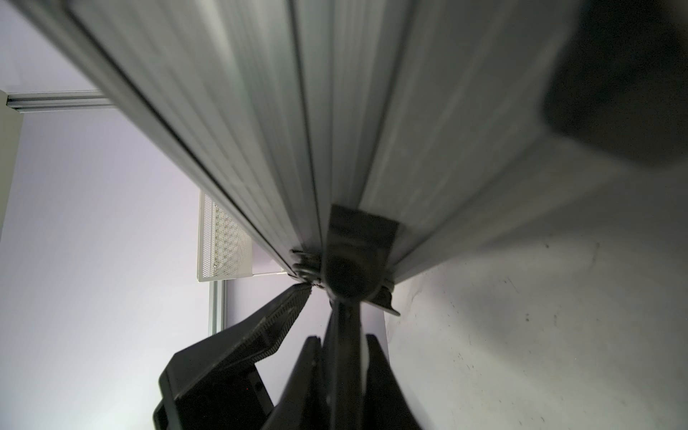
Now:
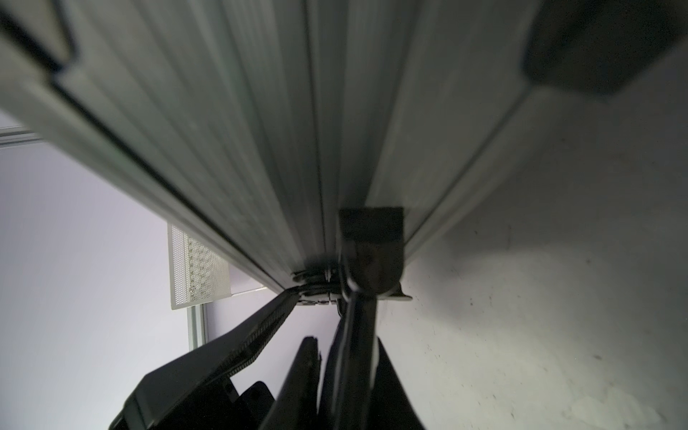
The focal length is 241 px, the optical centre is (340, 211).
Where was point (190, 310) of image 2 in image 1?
[212, 285]
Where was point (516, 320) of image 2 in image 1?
[589, 344]
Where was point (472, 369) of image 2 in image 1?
[516, 386]
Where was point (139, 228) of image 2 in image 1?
[172, 199]
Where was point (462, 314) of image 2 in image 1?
[512, 328]
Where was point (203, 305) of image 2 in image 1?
[225, 282]
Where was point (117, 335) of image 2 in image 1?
[144, 297]
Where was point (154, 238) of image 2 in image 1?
[185, 211]
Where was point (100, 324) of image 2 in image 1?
[130, 285]
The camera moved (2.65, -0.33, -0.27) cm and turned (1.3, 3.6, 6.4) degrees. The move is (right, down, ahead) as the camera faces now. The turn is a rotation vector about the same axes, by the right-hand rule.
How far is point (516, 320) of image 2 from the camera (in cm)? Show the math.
In image 1: (589, 344)
Lens distortion: small, but non-square pixels can throw off triangulation
Depth ≈ 12.1 cm
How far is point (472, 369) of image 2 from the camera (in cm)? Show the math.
In image 1: (516, 386)
Lens distortion: small, but non-square pixels can throw off triangulation
Depth ≈ 16.7 cm
